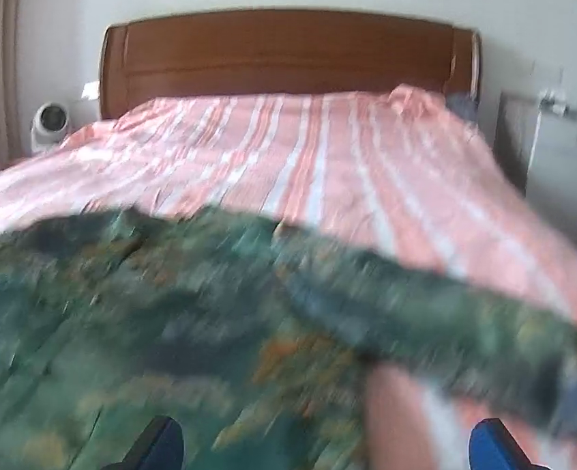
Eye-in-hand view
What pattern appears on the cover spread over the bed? The bed cover has a pattern of pink and white stripes.
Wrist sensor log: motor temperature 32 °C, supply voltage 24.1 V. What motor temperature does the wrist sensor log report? 32 °C
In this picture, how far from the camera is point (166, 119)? 6.3 feet
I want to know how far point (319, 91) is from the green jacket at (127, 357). 6.8 feet
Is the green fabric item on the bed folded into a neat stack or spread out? The green fabric item is spread out across the bed.
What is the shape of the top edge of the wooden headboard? The top edge of the headboard is gently curved, forming a shallow arch.
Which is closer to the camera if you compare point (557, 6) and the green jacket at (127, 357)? The green jacket at (127, 357)
